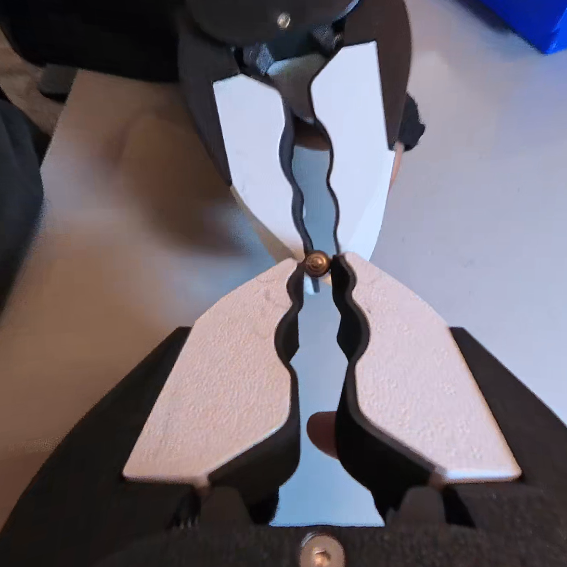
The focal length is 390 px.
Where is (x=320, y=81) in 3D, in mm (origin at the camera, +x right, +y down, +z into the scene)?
(16, -78, 149)

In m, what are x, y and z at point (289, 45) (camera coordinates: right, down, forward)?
(0.004, -0.095, 0.157)

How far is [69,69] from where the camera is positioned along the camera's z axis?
329 mm

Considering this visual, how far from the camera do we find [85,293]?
22.4 centimetres

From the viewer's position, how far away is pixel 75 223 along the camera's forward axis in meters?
0.25

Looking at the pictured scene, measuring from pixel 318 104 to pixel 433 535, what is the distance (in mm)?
144

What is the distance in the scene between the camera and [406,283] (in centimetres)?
21.6

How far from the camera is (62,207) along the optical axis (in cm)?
25.5

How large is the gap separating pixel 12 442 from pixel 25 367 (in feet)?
0.12

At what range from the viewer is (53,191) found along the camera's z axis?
0.861ft

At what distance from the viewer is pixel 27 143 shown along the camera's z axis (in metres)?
0.27

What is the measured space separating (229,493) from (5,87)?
0.45 metres

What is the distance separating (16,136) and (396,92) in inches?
9.79

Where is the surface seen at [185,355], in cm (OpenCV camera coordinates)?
(-2.1, 1.6, 8.9)

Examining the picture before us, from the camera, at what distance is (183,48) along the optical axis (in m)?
0.16

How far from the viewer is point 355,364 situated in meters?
0.08
